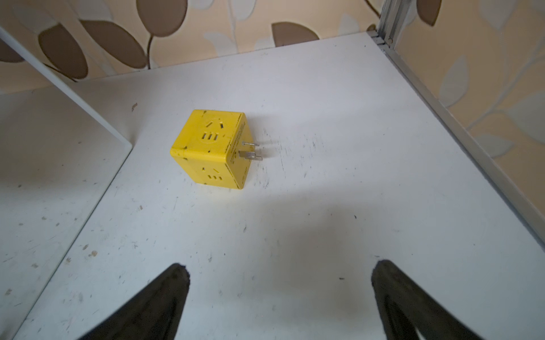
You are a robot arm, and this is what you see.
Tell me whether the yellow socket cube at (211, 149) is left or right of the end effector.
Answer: Left.
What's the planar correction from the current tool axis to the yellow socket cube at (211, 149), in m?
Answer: Left 0.063 m and up 0.022 m.
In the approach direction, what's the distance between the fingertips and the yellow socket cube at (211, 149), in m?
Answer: 0.102 m.
